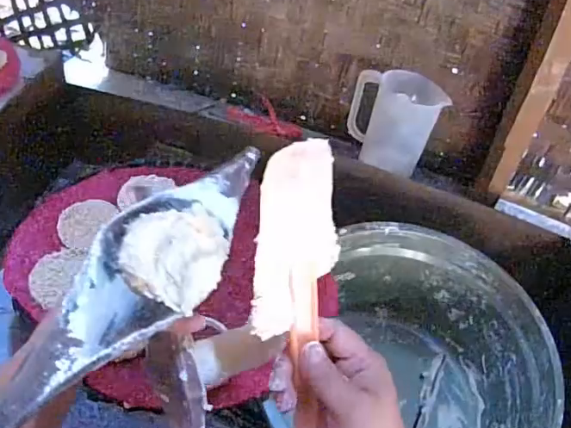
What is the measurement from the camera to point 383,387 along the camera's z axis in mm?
323

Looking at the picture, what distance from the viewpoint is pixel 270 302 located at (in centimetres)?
30.2

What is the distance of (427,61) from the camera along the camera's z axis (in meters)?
0.85

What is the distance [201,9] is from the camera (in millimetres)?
905

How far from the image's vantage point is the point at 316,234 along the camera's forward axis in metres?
0.31

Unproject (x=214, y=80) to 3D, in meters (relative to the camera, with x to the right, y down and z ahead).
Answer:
(-0.136, -0.263, 1.013)

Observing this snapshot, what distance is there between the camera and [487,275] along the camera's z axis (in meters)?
0.75

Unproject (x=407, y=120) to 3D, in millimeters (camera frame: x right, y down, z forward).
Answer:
(207, -155, 866)

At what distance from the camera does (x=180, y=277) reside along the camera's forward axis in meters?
0.28

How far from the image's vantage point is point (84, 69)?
103.6 cm

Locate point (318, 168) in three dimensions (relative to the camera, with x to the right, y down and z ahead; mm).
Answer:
(19, -25, 295)

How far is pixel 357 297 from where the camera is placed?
84.2 centimetres
